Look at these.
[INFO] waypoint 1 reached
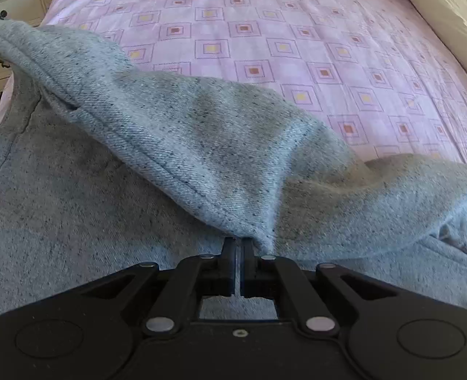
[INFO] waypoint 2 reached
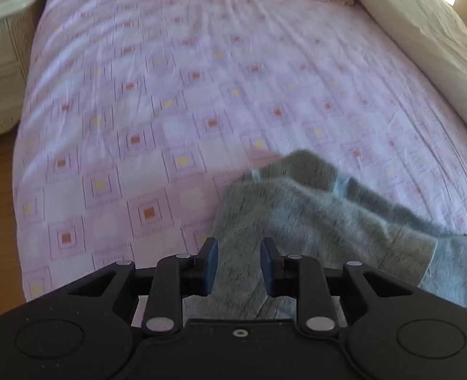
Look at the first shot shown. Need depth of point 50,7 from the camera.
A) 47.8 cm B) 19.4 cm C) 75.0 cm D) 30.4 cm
D
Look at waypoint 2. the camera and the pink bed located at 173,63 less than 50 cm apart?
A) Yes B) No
A
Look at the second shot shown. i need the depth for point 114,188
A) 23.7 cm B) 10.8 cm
A
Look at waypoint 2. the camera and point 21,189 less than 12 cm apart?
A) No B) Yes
A
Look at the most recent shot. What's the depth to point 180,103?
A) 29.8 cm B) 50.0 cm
A
